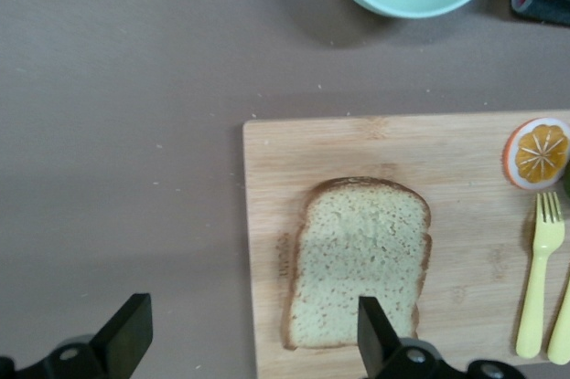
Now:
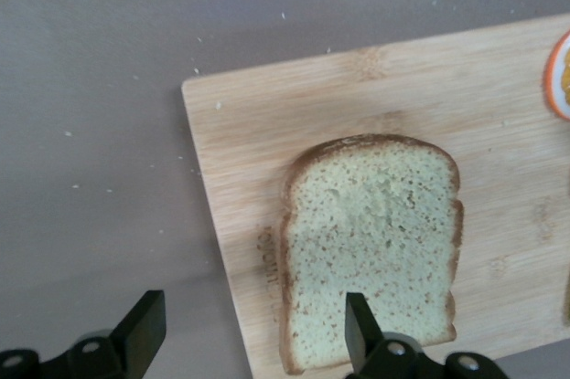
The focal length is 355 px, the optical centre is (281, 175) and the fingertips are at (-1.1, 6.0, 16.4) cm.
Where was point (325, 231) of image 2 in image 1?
[327, 241]
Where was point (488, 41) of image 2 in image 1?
[463, 123]
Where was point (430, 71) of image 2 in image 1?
[418, 139]
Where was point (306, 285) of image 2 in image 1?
[308, 279]
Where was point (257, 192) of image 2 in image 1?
[283, 206]
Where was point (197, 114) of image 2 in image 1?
[250, 146]
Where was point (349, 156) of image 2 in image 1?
[352, 190]
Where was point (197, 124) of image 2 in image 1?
[249, 153]
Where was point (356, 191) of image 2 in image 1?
[353, 216]
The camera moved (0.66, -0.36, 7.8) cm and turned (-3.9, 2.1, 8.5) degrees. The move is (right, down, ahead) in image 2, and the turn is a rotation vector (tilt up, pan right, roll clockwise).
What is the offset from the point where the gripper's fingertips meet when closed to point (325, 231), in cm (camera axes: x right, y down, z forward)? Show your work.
In image 1: (327, 241)
Lens distortion: small
Corrected for the turn = (327, 241) rotated by (3.9, -2.1, -8.5) degrees = (321, 210)
Parallax in y = 210 - 231 = -21 px
Pixels from centre = 210 - 175 = 35 px
Depth = (focal length * move down - pixels from centre * move ahead) / parallax = (355 * (-0.36) - 35 * 7.8) / (-21) = (-127.8 - 273) / (-21) = -400.8 / (-21) = 19.1 cm
Right of the camera = (x - centre x) * depth / focal length = (325 - 281) * 19.1 / 355 = 2.4 cm
Down from the camera = (y - centre y) * depth / focal length = (231 - 175) * 19.1 / 355 = 3.0 cm
From the fingertips = (right, down, depth) - fingertips = (2.4, 3.0, 19.1) - (-1.1, 6.0, 16.4) = (3.5, -3.0, 2.7) cm
Between the fingers? no
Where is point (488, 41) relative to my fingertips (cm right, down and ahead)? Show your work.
In image 1: (463, 123)
Lens distortion: small
Corrected for the turn = (463, 123) rotated by (3.9, -2.1, -8.5) degrees = (438, 74)
Parallax in x = 438 - 488 = -50 px
Pixels from centre = 438 - 281 = 157 px
Depth = (focal length * move right - pixels from centre * move ahead) / parallax = (355 * 0.66 - 157 * 7.8) / (-50) = (234.3 - 1224.6) / (-50) = -990.3 / (-50) = 19.8 cm
Right of the camera: about 11.7 cm
Down from the camera: about -7.6 cm
From the fingertips = (right, down, depth) - fingertips = (11.7, -7.6, 19.8) - (-1.1, 6.0, 16.4) = (12.8, -13.6, 3.4) cm
Between the fingers? no
